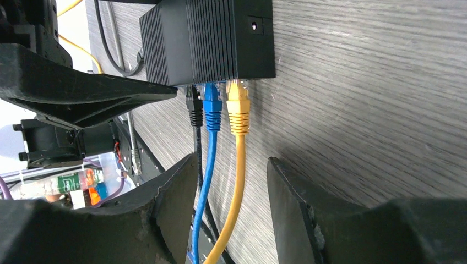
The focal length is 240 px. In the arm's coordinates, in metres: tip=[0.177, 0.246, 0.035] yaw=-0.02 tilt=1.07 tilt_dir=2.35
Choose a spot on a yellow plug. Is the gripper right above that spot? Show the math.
Yellow plug: at (237, 93)
Where the gripper would land: (237, 157)
Gap right in the image: about 0.001 m
Gap up in the image: about 0.041 m
Image right, in the arm's axes = (cos(yaw), sin(yaw)) = (cos(-0.02), sin(-0.02)) = (1.000, -0.020)
Image up, in the arm's axes = (-sin(yaw), cos(yaw)) = (0.020, 1.000)
Move = gap right * image right + gap up * image up = 0.001 * (1.000, -0.020) + 0.041 * (0.020, 1.000) = (0.002, 0.041) m
Goal = tip + move = (0.177, 0.246) + (0.002, 0.041) = (0.179, 0.287) m
Length of the move = sqrt(0.002^2 + 0.041^2) = 0.041 m
Lined up (within 0.02 m)? 0.041 >= 0.02, so no
